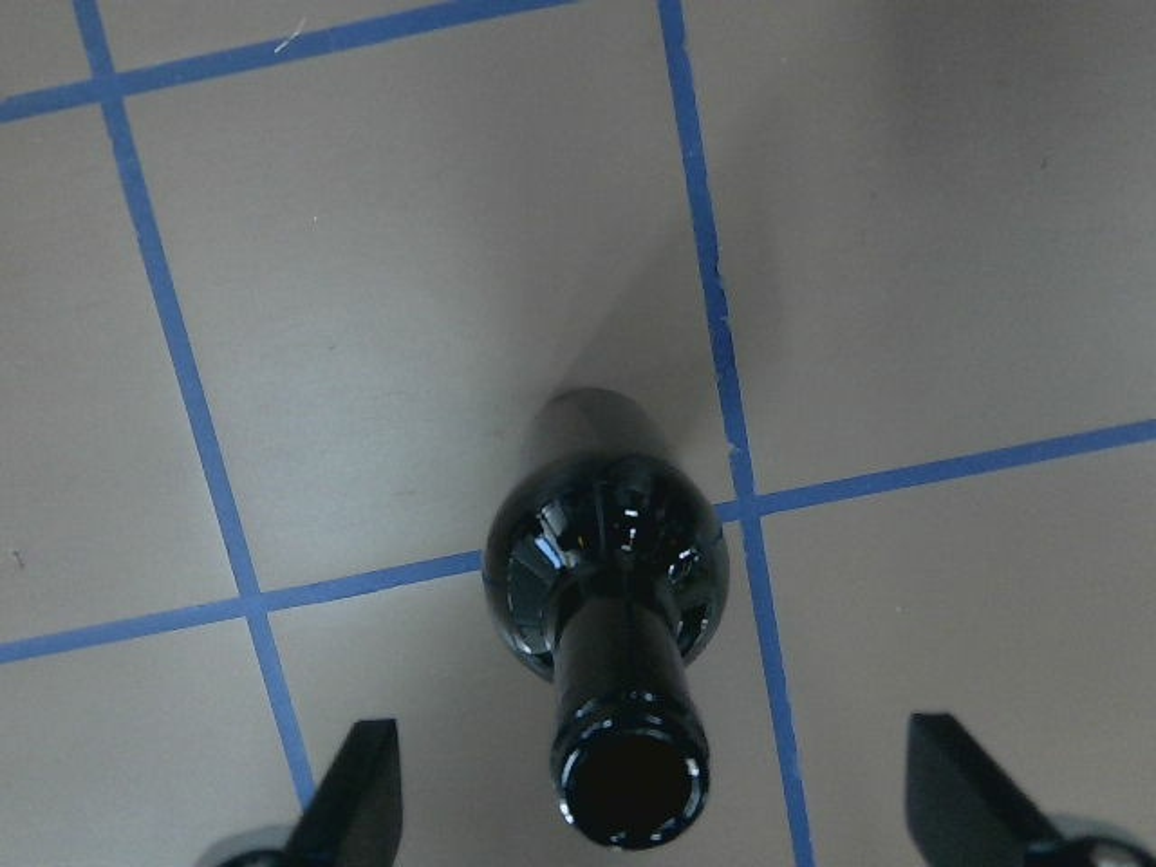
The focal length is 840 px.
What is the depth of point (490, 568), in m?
0.237
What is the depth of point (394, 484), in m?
0.390
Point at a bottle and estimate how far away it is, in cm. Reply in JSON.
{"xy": [604, 573], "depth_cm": 21.3}
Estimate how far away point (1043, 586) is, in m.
0.406
